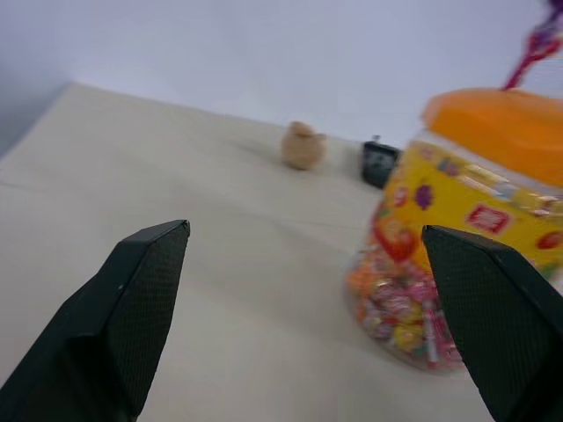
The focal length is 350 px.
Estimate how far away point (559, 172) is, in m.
0.18
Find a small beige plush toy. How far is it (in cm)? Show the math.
Position in the image: (303, 149)
Opposite edges: (283, 138), (322, 157)
Span in pixels = sqrt((322 - 283)^2 + (157 - 138)^2) = 43 px
True span ≈ 6.8 cm
Depth = focal length * true span / span in pixels = 350 * 6.8 / 43 = 55.3 cm
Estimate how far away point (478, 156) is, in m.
0.20
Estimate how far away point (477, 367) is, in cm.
7.5
